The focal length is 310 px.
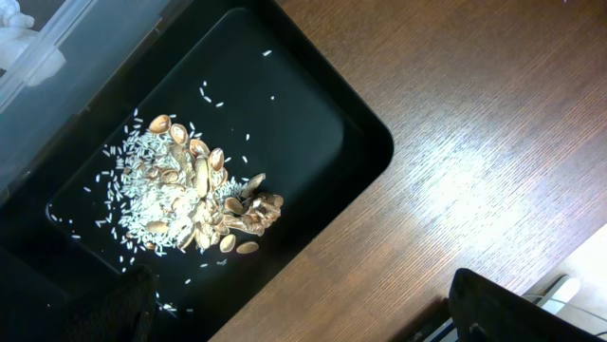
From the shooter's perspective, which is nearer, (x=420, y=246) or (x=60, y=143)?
(x=60, y=143)

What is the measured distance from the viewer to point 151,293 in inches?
3.68

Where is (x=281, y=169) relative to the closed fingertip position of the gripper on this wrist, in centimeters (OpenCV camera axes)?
(-1.7, -3.5, 18.4)

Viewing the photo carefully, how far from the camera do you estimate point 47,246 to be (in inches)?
10.15

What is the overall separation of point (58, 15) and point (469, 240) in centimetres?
41.8

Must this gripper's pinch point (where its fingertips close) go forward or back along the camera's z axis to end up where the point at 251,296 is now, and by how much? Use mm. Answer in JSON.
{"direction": "forward", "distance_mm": 167}

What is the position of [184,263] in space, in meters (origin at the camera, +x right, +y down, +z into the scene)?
(-0.108, 0.087, 0.285)

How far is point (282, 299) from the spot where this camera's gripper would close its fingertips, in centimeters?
23.2

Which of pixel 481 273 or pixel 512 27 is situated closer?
pixel 512 27

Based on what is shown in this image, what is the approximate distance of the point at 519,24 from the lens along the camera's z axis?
27.8 cm

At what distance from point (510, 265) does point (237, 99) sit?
12.88 inches

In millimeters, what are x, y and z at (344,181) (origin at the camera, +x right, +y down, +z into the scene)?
(41, 11, 284)

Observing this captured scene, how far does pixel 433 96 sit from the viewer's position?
0.924 ft

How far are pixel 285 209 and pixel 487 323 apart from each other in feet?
0.71

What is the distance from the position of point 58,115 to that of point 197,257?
16.8cm

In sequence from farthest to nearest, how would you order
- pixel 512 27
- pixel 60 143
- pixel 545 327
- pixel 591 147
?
1. pixel 591 147
2. pixel 512 27
3. pixel 60 143
4. pixel 545 327

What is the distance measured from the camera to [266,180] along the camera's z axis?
0.28 metres

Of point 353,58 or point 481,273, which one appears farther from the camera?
point 481,273

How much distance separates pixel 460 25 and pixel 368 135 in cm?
12.8

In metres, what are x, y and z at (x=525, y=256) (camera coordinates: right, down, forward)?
(0.240, 0.093, 0.324)

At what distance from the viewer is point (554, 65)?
0.945 ft

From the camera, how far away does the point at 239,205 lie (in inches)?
10.84

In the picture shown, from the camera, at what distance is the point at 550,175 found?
309 millimetres

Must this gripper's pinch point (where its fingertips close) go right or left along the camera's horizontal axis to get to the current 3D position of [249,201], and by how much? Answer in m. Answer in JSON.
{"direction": "left", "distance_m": 0.045}

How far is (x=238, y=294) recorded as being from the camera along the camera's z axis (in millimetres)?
277

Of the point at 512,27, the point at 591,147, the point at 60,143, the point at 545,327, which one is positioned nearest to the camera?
the point at 545,327

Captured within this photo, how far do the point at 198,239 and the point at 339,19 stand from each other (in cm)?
22.9
